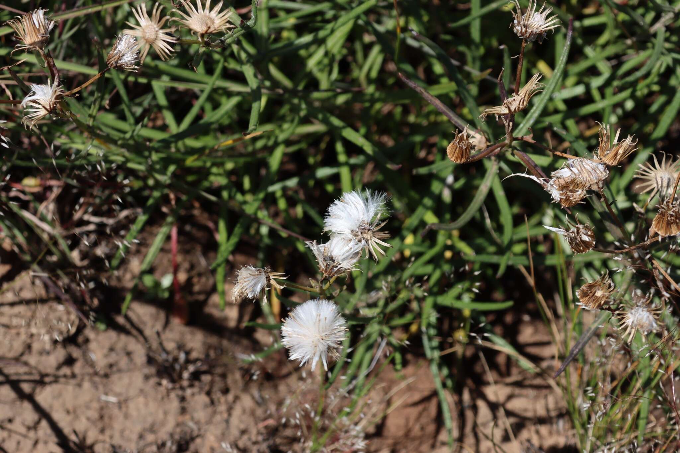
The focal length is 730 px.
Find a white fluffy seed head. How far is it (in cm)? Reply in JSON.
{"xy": [314, 332], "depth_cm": 18.9}
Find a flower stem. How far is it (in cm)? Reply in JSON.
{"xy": [629, 248], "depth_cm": 19.8}
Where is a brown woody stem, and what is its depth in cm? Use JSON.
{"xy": [434, 103], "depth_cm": 22.1}
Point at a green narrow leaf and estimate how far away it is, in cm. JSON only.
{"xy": [547, 90], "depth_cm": 22.8}
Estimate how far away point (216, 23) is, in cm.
18.9
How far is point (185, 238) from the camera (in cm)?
31.0
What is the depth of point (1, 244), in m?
0.291
